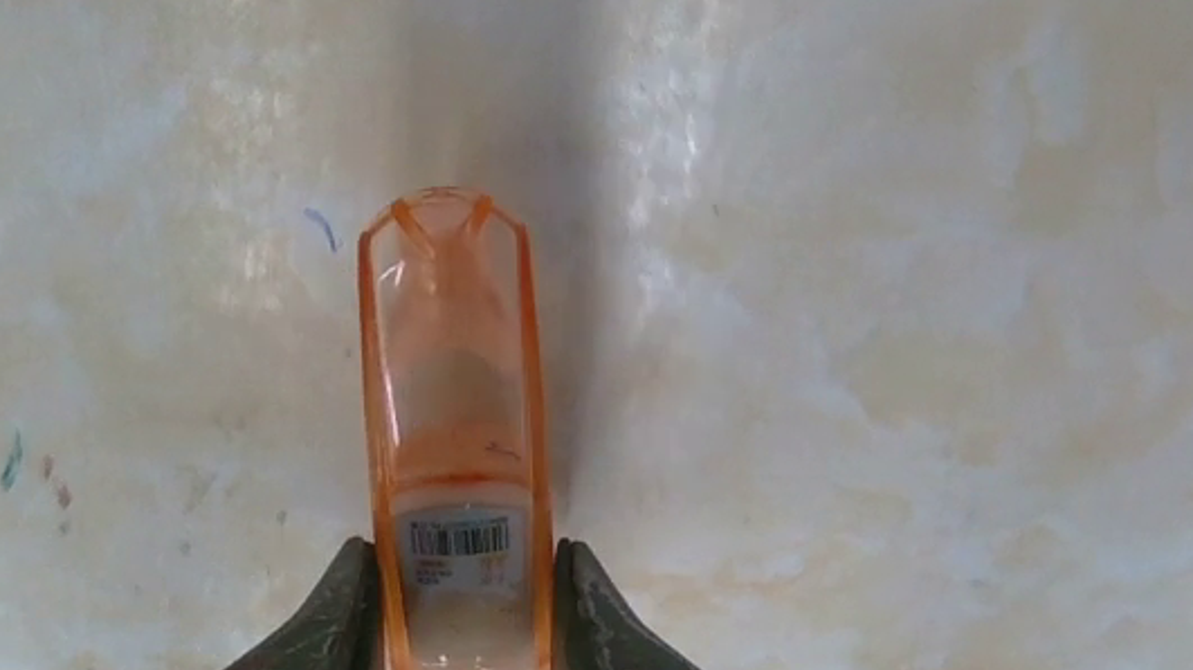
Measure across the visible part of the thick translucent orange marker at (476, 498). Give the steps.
Physical size ≈ 2.4 cm
Edges: (373, 506), (548, 494)
Size in the image = √((548 − 373)² + (506 − 494)²) = 175 px
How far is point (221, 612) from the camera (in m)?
0.168
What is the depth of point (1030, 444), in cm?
15.2
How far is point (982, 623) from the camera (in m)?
0.173
